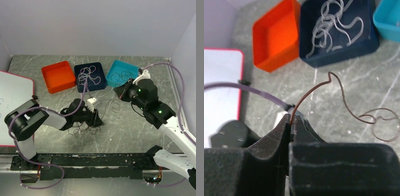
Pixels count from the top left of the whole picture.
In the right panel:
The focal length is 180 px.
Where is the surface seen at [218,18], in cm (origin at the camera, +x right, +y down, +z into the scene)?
(-37.9, -36.0, 78.6)

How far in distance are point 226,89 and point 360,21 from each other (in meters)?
0.474

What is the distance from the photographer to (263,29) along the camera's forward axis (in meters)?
0.643

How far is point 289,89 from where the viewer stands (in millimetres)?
526

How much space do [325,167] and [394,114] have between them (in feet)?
1.191

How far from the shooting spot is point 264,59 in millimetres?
601

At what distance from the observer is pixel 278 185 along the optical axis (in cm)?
6.1

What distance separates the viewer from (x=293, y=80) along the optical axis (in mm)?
525

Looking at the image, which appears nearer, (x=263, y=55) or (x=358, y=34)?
(x=358, y=34)

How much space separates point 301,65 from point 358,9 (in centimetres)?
20.7

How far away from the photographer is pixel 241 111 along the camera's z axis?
0.642 meters

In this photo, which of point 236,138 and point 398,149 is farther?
point 398,149

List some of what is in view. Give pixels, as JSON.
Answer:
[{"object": "curly brownish-red cable", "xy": [344, 98]}]

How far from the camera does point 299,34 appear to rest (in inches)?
18.46

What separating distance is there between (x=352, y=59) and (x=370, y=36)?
0.081 meters

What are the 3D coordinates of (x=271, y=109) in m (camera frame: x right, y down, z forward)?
(-0.097, 0.036, 0.554)

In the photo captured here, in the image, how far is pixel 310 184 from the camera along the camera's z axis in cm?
3.0
